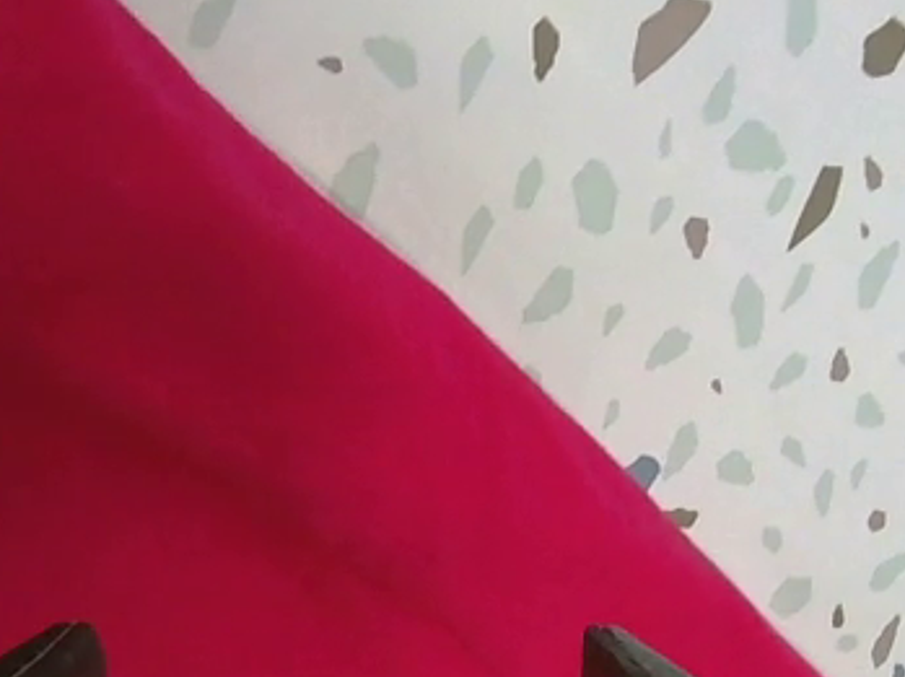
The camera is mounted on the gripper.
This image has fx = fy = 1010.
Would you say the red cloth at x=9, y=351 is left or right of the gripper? Left.
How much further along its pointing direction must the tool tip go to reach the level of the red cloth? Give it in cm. ~5.4 cm.
